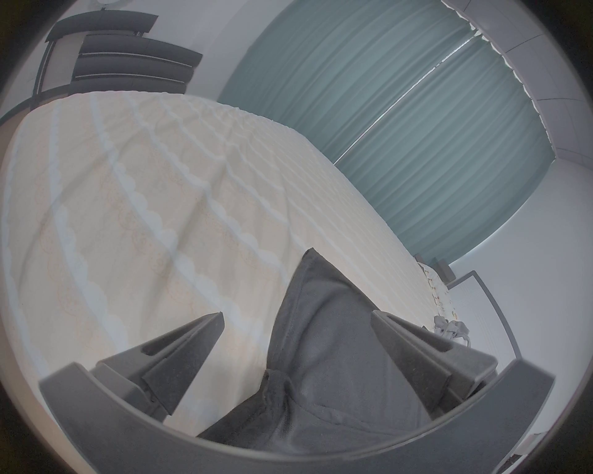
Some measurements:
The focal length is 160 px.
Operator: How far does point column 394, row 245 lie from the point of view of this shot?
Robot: 81.9 centimetres
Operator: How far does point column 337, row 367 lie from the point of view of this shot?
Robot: 15.0 centimetres
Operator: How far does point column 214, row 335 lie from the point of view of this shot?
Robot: 8.1 centimetres
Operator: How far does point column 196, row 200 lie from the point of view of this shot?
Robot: 16.0 centimetres
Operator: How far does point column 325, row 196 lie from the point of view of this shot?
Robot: 47.2 centimetres
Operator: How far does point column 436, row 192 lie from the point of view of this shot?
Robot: 126.1 centimetres
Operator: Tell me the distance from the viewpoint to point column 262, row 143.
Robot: 42.0 centimetres
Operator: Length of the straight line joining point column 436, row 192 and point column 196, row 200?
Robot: 192.5 centimetres
